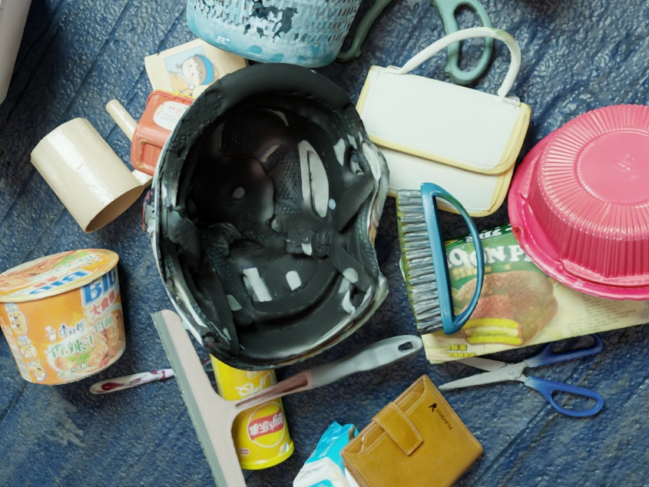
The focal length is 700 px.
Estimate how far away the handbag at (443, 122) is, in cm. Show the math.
Edge pixels: (476, 26), (476, 217)
Real size across the line of sight ≈ 18.6 cm
Apparent size = 217 - 26 = 191 px
Distance from the camera = focal length · real size / apparent size = 700 · 18.6 / 191 = 68.2 cm
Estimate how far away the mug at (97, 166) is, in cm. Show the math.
Edge pixels: (62, 124), (127, 209)
Real size across the line of sight ≈ 12.2 cm
Apparent size = √((127 - 62)² + (209 - 124)²) = 107 px
Distance from the camera = focal length · real size / apparent size = 700 · 12.2 / 107 = 79.8 cm
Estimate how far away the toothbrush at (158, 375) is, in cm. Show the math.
Edge pixels: (89, 389), (211, 365)
Real size across the line of sight ≈ 14.9 cm
Apparent size = √((211 - 89)² + (389 - 365)²) = 124 px
Distance from the camera = focal length · real size / apparent size = 700 · 14.9 / 124 = 84.1 cm
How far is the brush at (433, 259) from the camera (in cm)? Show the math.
Edge pixels: (434, 183), (450, 334)
Real size across the line of sight ≈ 14.1 cm
Apparent size = √((450 - 434)² + (334 - 183)²) = 152 px
Distance from the camera = focal length · real size / apparent size = 700 · 14.1 / 152 = 64.9 cm
